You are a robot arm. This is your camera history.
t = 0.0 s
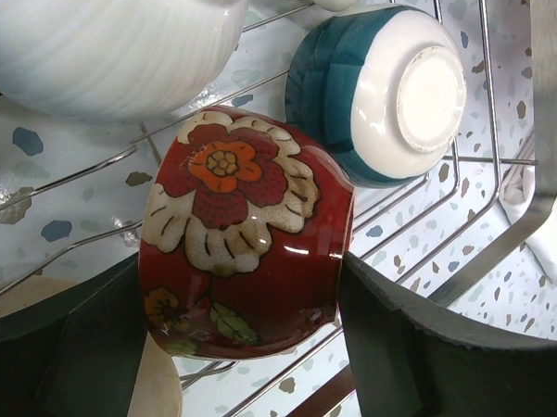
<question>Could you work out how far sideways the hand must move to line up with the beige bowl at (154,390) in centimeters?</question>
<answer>3.8 cm to the left.</answer>
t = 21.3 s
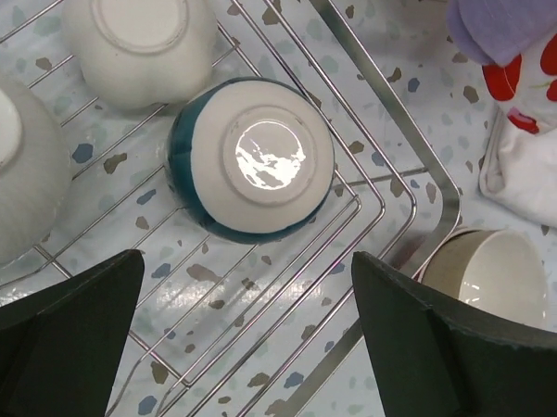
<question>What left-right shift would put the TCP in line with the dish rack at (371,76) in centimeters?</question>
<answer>Best guess: 6.9 cm to the right.</answer>
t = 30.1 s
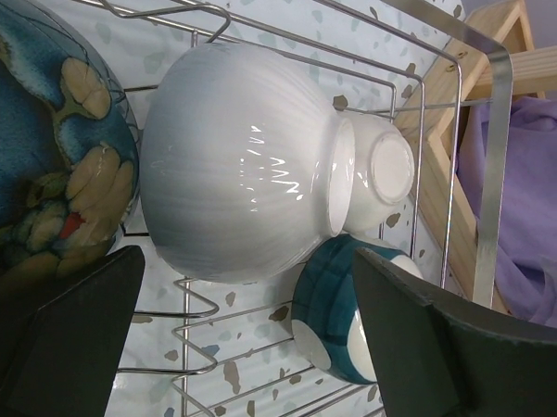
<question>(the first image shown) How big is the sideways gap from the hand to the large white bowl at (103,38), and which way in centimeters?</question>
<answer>Should be 3.6 cm to the left.</answer>
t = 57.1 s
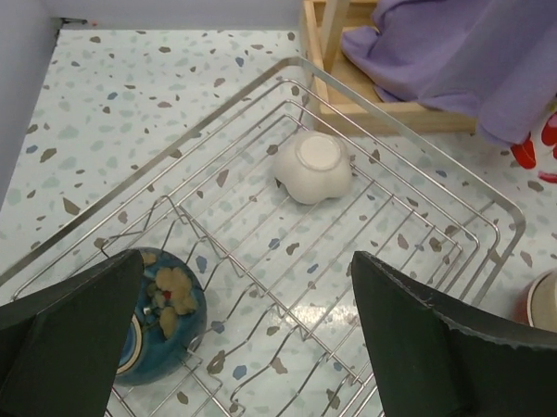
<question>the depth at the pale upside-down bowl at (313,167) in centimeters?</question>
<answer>Depth: 40.8 cm.</answer>
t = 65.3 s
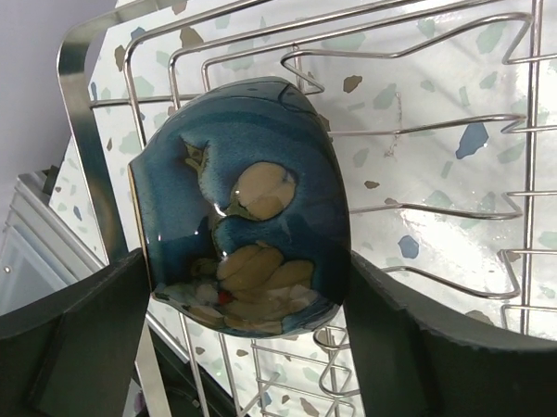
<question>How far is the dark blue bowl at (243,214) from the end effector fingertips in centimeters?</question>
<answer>Approximately 4.0 cm.</answer>
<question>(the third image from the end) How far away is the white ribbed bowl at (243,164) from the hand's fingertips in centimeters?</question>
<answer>It measures 4.1 cm.</answer>
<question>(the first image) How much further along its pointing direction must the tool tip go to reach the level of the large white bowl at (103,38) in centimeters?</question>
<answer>1.8 cm ahead.</answer>
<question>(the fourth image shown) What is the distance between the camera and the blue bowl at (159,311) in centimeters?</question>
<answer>It's about 28.7 cm away.</answer>
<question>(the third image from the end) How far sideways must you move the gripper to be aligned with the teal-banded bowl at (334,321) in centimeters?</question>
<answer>About 5.3 cm to the right, I think.</answer>
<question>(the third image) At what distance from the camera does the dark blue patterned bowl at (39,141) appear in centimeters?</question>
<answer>Close to 9.1 cm.</answer>
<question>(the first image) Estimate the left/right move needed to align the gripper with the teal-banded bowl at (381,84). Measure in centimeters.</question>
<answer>6.7 cm to the right to line up with the teal-banded bowl at (381,84).</answer>
